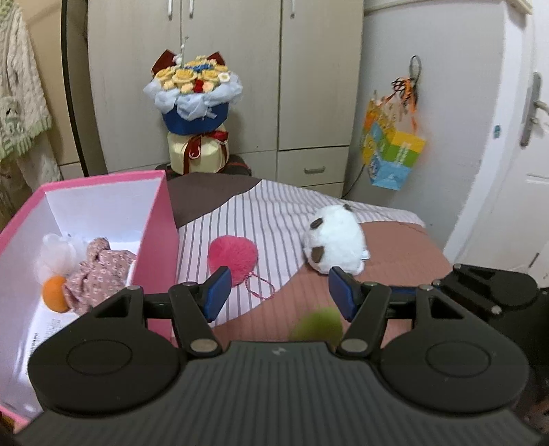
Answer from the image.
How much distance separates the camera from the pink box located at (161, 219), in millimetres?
It's roughly 251 millimetres from the lens.
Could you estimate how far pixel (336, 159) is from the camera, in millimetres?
It's roughly 1138 millimetres from the lens.
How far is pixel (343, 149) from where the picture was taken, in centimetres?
Its depth is about 111.8 centimetres.
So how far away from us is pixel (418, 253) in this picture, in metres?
Roughly 0.347 metres from the viewpoint.
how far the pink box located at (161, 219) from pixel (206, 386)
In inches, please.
roughly 9.2 inches
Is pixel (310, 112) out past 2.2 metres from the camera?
No.
